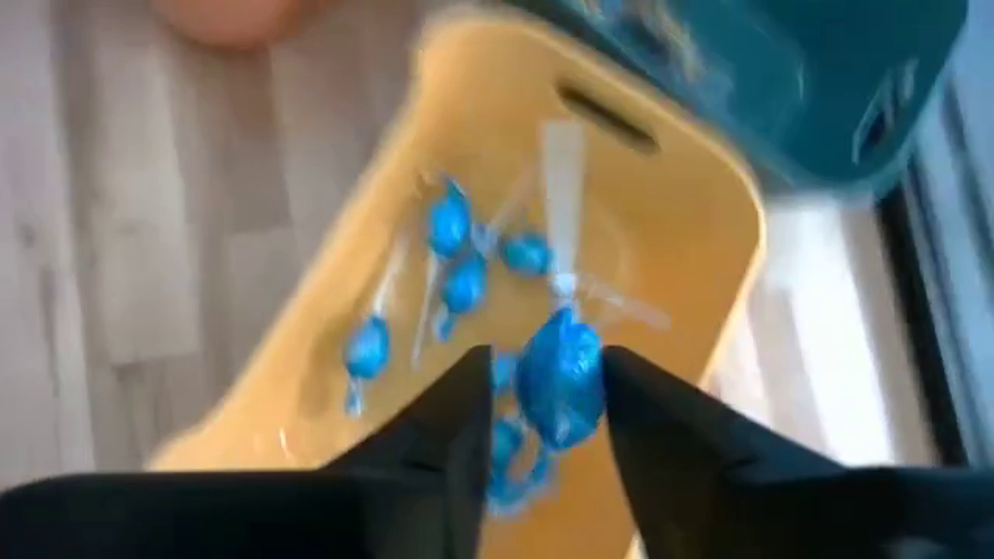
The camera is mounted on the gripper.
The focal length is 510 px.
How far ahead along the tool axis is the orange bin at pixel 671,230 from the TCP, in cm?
Around 12.7 centimeters to go.
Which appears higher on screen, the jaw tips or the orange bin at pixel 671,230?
The orange bin at pixel 671,230 is higher in the image.
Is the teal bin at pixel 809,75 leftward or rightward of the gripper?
Should be right.
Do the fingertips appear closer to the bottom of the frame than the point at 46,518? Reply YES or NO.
NO.
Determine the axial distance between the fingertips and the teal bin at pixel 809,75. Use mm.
About 209 millimeters, forward only.
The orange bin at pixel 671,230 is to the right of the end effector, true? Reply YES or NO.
YES
